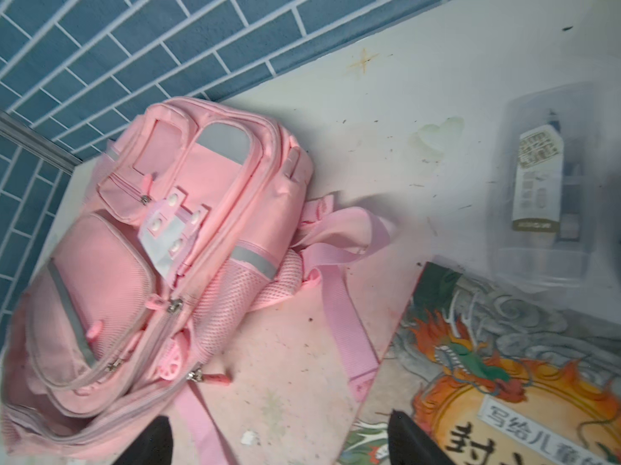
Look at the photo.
1. if the hand moves 4 inches straight ahead, does it still fall short of the picture book near x=521, y=417
Return a boolean.
False
2. Tool tip moves 8 inches along its heading. Still short of the pink strap near x=341, y=307 afterwards? Return a boolean.
False
3. The gripper needs to line up with the pink strap near x=341, y=307; what side-to-side move does that take? A rough figure will do. Spell it out.
Two inches right.
